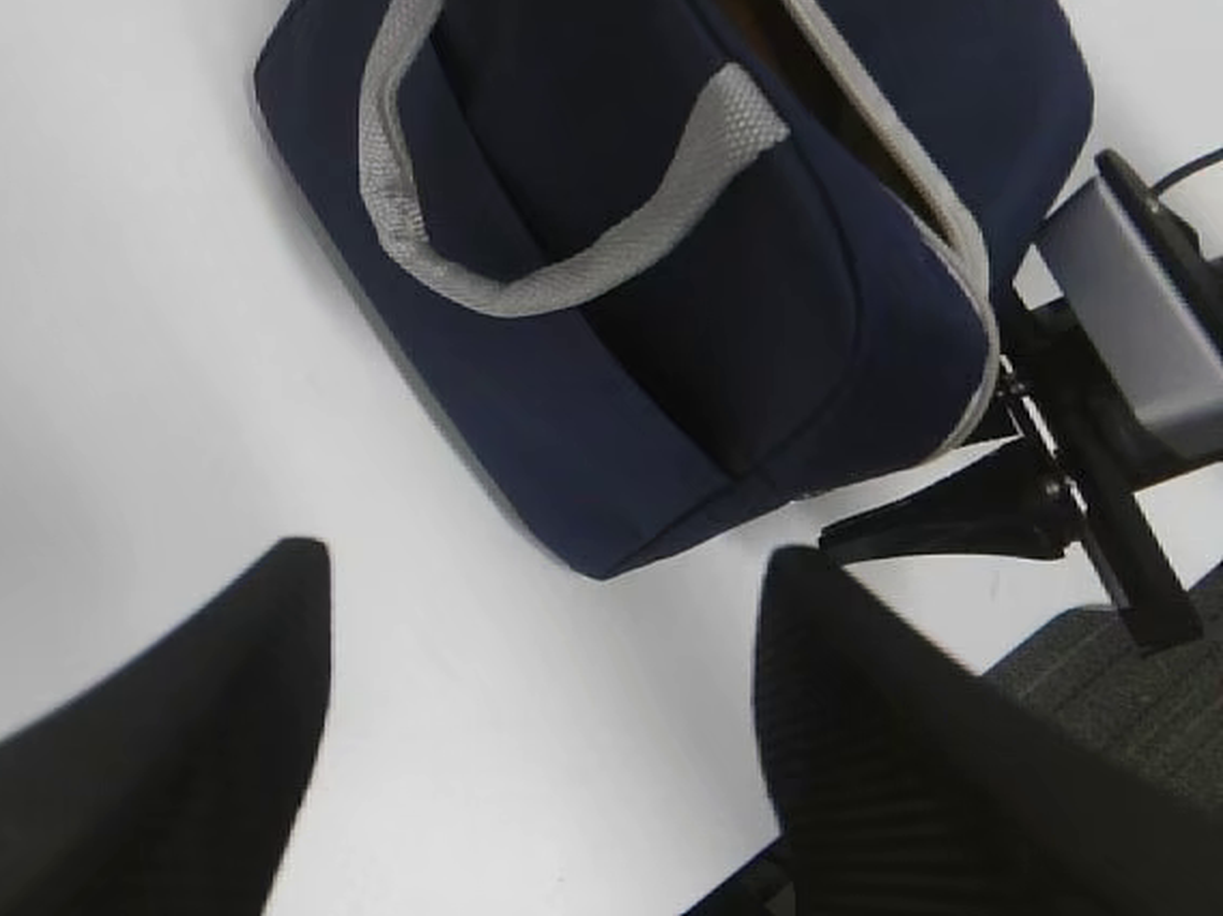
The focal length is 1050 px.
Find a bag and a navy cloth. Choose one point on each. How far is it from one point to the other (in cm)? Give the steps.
Bag: pixel (686, 175), depth ~ 24.6 cm
Navy cloth: pixel (800, 351), depth ~ 25.9 cm
Difference across the image ~ 5.1 cm
Depth difference = 25.9 - 24.6 = 1.3 cm
Straight-line distance = sqrt(difference across the image**2 + depth difference**2) = sqrt(5.1**2 + 1.3**2) = 5.3 cm
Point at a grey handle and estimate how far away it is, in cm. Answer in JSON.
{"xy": [734, 125], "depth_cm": 23.3}
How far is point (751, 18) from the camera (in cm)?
25.1
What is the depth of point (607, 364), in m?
0.314
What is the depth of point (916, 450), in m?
0.284
